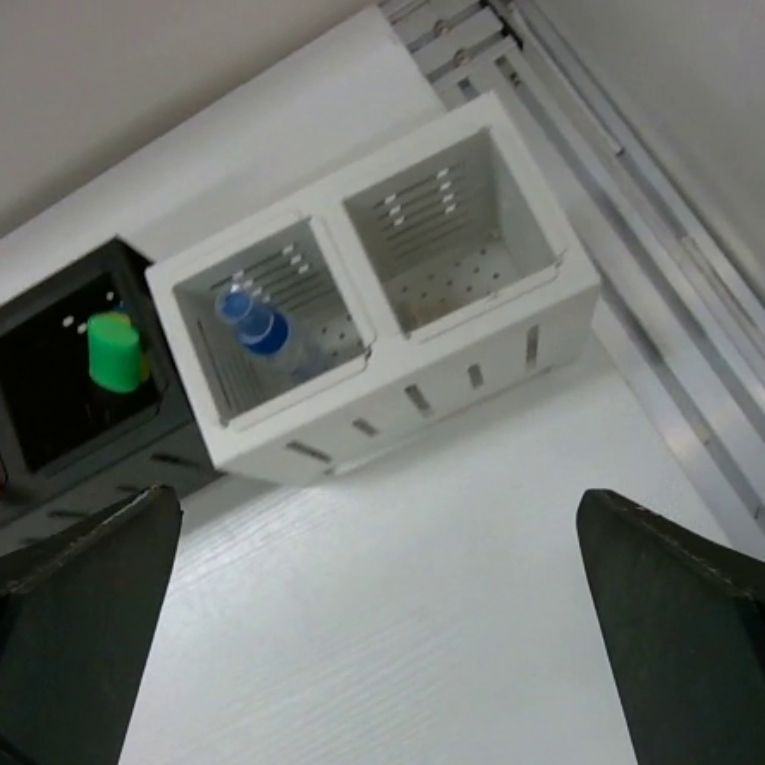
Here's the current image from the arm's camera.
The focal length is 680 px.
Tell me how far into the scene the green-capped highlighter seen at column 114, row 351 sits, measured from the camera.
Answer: 0.313m
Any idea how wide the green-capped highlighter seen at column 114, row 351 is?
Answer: 0.026m
